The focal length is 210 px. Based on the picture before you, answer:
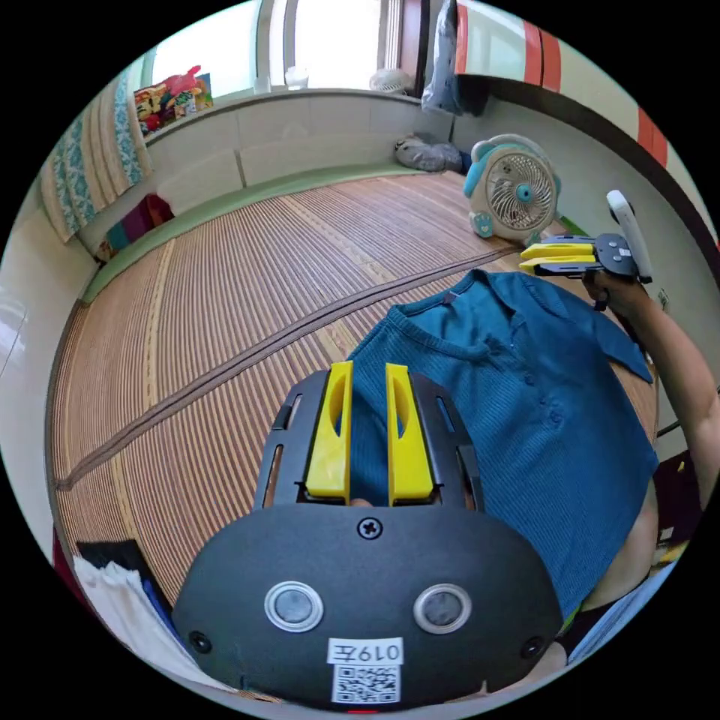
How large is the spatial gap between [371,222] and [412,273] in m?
0.216

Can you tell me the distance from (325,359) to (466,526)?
8.85 inches

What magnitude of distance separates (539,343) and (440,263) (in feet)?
0.739

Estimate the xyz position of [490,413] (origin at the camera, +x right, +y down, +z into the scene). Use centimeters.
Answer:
(14.2, 5.3, 20.6)

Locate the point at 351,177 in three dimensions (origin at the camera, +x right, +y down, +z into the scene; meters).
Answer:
(-0.045, -0.771, 0.659)

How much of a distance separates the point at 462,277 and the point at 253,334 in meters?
0.356

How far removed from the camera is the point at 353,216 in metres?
0.449

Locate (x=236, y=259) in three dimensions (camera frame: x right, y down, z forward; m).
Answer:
(-0.265, -0.224, 0.366)

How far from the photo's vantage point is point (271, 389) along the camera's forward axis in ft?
0.767

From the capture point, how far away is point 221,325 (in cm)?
28.3

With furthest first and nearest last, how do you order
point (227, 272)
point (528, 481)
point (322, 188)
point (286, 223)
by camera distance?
point (322, 188), point (286, 223), point (227, 272), point (528, 481)

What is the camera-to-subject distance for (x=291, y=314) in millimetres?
288

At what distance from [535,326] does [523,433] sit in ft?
0.641

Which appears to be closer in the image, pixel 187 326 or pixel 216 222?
pixel 187 326

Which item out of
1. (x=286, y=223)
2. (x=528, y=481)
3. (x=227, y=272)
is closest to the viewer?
(x=528, y=481)

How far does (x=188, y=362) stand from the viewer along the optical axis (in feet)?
0.824

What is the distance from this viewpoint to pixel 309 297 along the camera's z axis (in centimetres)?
30.4

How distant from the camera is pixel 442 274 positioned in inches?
13.28

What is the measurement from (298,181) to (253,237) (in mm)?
503

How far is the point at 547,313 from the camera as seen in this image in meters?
0.294

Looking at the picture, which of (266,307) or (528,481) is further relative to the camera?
(266,307)

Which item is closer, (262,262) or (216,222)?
(262,262)

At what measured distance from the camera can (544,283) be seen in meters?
0.331
